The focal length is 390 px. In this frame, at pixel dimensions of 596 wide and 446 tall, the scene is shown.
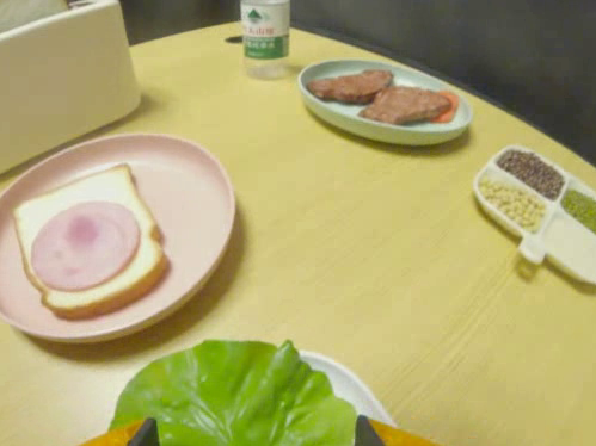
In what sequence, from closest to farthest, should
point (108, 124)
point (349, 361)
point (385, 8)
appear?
point (349, 361) < point (108, 124) < point (385, 8)

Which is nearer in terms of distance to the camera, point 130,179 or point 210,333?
point 210,333

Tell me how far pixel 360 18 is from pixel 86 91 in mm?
581

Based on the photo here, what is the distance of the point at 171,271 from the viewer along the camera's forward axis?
248mm

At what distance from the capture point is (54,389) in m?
0.185

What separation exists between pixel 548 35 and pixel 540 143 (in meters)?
0.223

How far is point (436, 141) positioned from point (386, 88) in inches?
4.55

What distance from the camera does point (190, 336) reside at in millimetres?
223

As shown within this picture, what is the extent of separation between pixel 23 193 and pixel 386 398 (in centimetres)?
34.0

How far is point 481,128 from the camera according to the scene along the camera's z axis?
0.449 meters

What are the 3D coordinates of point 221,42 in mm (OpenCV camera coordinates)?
(-131, -389, 645)

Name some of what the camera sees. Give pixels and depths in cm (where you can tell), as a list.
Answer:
- white tray (356, 389): 18.8 cm
- water bottle (265, 10)
- pink plate (192, 186): 30.0 cm
- bread slice (55, 210): 26.3 cm
- round wooden table (378, 270): 27.6 cm
- cream toaster (31, 88): 29.0 cm

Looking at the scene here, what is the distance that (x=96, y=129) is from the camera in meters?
0.388

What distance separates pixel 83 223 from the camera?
252mm

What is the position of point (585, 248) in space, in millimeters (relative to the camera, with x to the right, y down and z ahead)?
(259, 15, 282)

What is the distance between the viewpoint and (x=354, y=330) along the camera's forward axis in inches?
9.35

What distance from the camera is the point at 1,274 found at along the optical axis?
229mm

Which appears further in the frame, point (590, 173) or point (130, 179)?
point (590, 173)
